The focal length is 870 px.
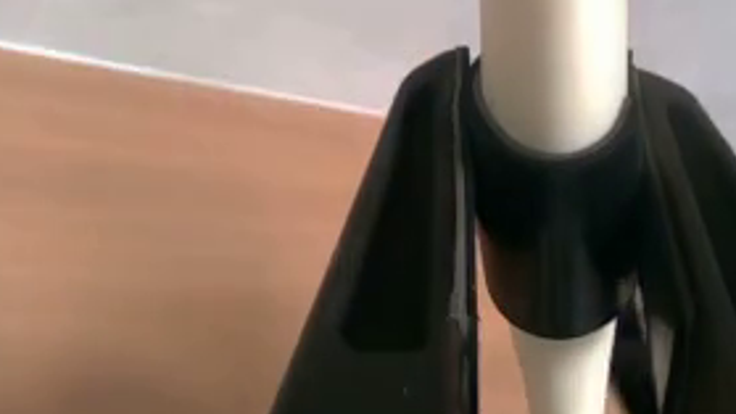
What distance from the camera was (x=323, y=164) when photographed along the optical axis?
774 mm

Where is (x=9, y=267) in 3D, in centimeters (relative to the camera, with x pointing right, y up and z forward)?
(-22.3, -3.7, 57.3)

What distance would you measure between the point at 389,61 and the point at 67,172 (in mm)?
308

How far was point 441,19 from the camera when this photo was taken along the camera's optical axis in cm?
76.9

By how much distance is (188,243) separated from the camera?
0.651m

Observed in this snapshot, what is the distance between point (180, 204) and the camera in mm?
670

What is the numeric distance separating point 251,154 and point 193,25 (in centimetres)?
12.0

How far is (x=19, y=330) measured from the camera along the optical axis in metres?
0.551

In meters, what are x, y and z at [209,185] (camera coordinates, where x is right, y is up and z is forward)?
(-0.122, 0.018, 0.693)

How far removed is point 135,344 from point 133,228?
0.092 metres

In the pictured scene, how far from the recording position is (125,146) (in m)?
0.675

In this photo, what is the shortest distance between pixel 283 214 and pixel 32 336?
0.734 feet

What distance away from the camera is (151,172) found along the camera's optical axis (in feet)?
2.211

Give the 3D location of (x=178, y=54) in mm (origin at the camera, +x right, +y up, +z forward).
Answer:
(-162, 134, 755)

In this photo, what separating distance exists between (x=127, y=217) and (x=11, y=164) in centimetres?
8.4

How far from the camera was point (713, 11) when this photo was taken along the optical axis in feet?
2.224

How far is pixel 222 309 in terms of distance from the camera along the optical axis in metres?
0.633

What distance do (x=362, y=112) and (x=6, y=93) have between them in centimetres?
32.3
